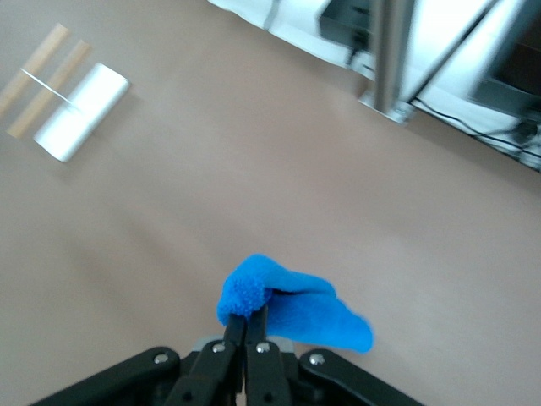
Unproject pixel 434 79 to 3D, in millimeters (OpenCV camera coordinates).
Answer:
(280, -214, 559)

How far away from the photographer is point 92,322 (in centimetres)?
58.1

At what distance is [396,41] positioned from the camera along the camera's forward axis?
391mm

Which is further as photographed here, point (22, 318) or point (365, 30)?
point (22, 318)

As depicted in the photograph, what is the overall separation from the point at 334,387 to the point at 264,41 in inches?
28.20

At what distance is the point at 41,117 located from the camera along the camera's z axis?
30.09 inches

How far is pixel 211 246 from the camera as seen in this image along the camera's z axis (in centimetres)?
57.0

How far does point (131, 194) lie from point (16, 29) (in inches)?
28.77

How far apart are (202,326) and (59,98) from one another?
0.646m

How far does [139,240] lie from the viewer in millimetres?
611

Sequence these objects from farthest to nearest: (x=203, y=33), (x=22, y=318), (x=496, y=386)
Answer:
1. (x=203, y=33)
2. (x=22, y=318)
3. (x=496, y=386)

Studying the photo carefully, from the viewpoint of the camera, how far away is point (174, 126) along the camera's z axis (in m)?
0.677

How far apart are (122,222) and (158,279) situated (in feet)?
0.479

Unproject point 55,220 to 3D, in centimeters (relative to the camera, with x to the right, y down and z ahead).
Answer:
(-45.4, 3.3, 67.8)

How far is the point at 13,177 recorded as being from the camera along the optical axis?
0.750m

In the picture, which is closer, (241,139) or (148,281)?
(148,281)

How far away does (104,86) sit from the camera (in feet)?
2.502

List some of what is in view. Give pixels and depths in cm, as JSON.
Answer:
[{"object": "towel", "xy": [288, 305], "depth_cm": 16.6}, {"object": "rack", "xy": [71, 106], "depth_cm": 77.0}]
